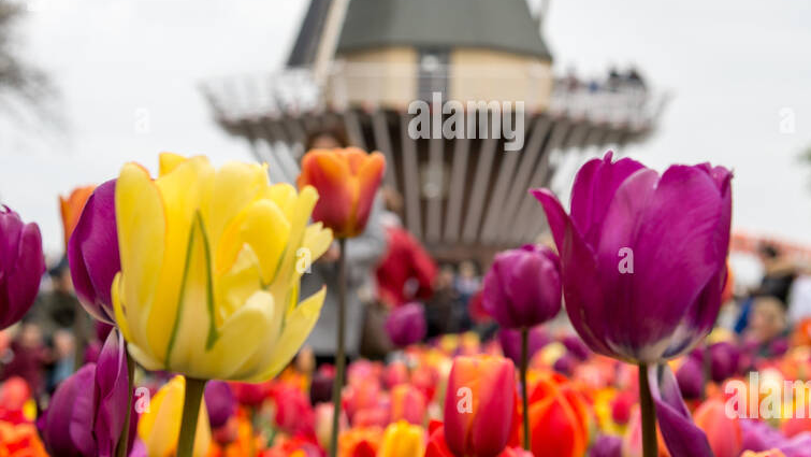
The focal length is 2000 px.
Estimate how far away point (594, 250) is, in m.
0.710
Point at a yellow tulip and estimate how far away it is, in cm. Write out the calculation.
Location: (212, 268)
Edge pixels: (176, 157), (248, 379)
Apparent size = sqrt((248 - 176)^2 + (379 - 157)^2) = 233 px
Actual size ≈ 8.2 cm
Distance from the camera = focal length * actual size / apparent size = 2000 * 8.2 / 233 = 70.4 cm
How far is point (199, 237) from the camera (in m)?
0.702
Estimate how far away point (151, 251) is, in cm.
70.2
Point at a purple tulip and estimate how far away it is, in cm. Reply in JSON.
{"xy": [651, 283], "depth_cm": 70.7}
